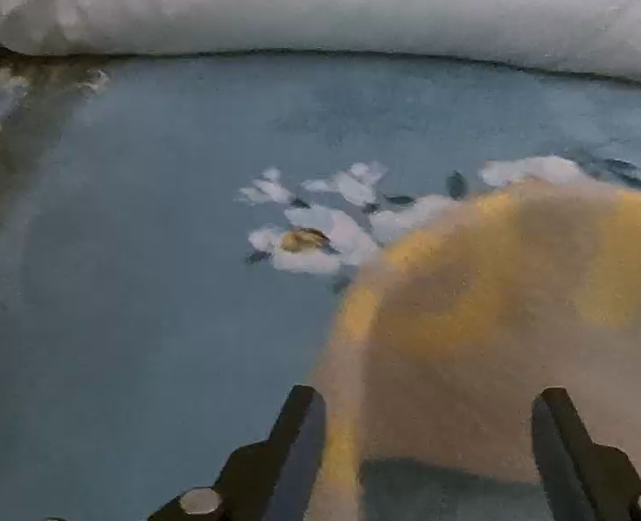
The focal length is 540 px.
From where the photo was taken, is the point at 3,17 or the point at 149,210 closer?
the point at 149,210

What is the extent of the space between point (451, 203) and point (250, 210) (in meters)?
0.118

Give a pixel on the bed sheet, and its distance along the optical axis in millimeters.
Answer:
[134,341], 268 millimeters

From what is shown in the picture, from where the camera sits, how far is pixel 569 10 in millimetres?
344

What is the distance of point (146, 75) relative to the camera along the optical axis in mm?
424

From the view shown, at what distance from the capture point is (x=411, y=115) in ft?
1.165

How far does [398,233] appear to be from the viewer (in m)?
0.293

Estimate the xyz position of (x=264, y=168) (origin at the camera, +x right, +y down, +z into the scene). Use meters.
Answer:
(-0.036, -0.058, 0.338)

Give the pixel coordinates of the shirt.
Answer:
[633, 305]

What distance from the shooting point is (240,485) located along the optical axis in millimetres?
87

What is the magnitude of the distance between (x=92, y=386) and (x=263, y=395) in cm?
9.2

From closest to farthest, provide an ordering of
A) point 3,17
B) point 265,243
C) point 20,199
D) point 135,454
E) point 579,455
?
point 579,455
point 135,454
point 265,243
point 20,199
point 3,17

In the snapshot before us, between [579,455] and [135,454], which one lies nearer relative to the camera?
[579,455]

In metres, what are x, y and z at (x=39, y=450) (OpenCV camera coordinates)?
(-0.145, 0.093, 0.233)

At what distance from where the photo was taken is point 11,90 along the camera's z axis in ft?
1.477

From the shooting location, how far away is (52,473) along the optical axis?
0.226 metres

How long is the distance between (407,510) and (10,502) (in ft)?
0.635

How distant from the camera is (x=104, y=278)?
0.972ft

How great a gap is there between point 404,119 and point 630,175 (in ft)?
0.512
